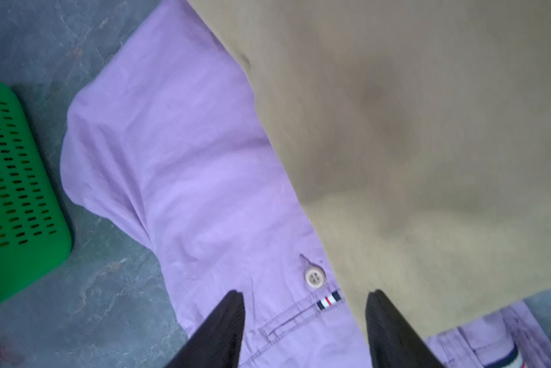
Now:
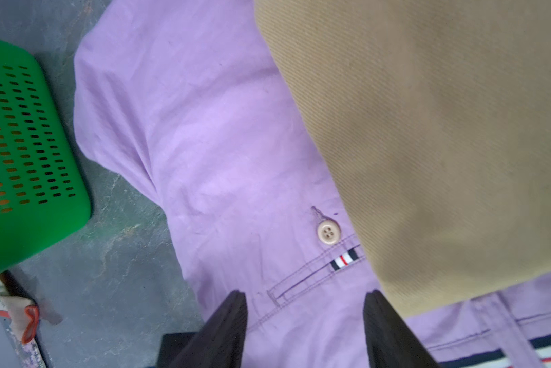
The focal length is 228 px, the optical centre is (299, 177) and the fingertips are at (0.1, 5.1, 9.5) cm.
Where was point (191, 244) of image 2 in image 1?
[186, 289]
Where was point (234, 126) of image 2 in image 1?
[230, 185]
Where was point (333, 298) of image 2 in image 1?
[319, 334]
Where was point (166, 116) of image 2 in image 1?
[162, 171]
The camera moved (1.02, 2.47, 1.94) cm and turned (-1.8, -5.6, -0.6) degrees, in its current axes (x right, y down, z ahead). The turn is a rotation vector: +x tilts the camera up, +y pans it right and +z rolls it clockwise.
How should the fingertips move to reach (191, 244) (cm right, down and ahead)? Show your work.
Match in image 1: (186, 289)
Lens distortion: small, but non-square pixels can throw off triangulation
Depth ≈ 18.9 cm
Right of the camera ≈ -9.0 cm
Down from the camera ≈ 5.2 cm
From the fingertips = (right, down, depth) - fingertips = (-9.0, 5.2, 18.9) - (0.1, 5.1, 9.5) = (-9.1, 0.1, 9.4) cm
Between the fingers? no
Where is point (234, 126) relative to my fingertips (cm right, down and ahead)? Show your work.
Match in image 1: (230, 185)
Lens distortion: small, but non-square pixels can throw off triangulation
Depth ≈ 15.1 cm
Right of the camera ≈ -4.3 cm
Down from the camera ≈ -3.1 cm
From the fingertips = (right, down, depth) - fingertips = (-4.3, -3.1, 15.1) - (0.1, 5.1, 9.5) = (-4.4, -8.2, 5.6) cm
Between the fingers? no
